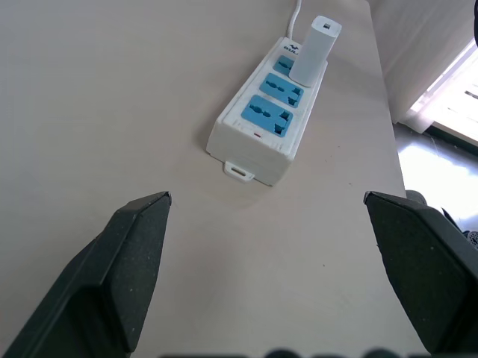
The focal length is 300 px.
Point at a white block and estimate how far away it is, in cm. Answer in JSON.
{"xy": [315, 49], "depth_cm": 22.6}
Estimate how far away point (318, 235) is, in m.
0.199
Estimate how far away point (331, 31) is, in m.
0.220
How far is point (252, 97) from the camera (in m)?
0.213
